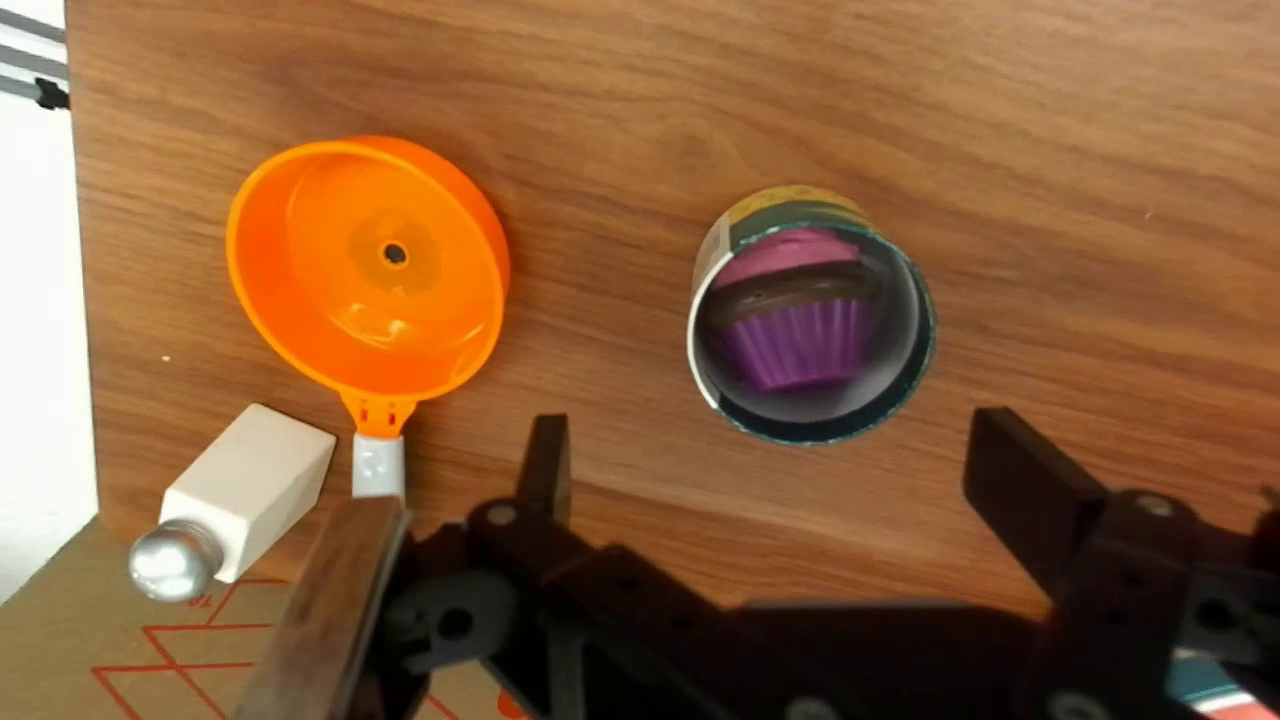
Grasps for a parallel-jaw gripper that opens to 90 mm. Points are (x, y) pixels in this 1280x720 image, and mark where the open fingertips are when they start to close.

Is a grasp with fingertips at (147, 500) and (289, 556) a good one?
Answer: Yes

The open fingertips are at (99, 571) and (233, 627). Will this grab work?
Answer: No

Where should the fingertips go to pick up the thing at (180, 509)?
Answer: [[149, 458], [282, 579]]

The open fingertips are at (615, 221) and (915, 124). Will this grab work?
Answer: No

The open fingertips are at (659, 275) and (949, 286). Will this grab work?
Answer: Yes

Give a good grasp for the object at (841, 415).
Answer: [[665, 344], [942, 256]]

